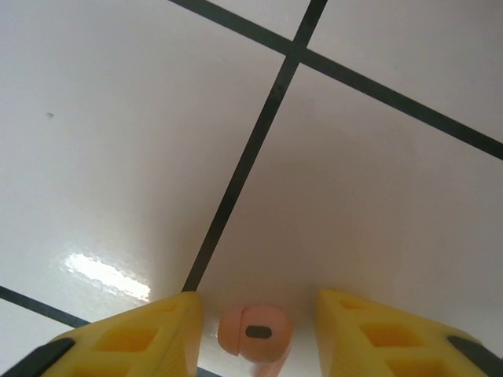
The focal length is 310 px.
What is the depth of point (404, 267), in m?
0.091
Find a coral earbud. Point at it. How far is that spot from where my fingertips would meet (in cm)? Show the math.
Where the fingertips would meet: pixel (258, 306), depth ≈ 9.3 cm
Coral earbud: pixel (255, 333), depth ≈ 8.3 cm
Forward = object depth - fingertip depth = 8.3 - 9.3 = -1.0 cm
Right of the fingertips ≈ -0.1 cm
Down from the fingertips ≈ 0.4 cm
Distance = sqrt(forward^2 + right^2 + down^2) = sqrt((-1.0)^2 + (-0.1)^2 + 0.4^2) = 1.1 cm
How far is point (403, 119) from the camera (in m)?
0.084
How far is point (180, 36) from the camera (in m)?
0.081
